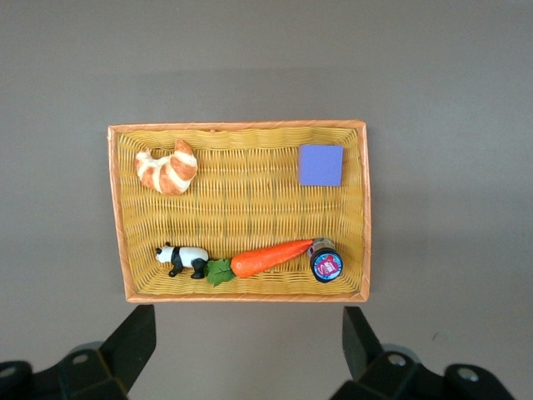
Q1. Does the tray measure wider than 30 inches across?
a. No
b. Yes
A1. a.

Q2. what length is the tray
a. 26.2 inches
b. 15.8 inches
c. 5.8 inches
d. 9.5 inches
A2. b.

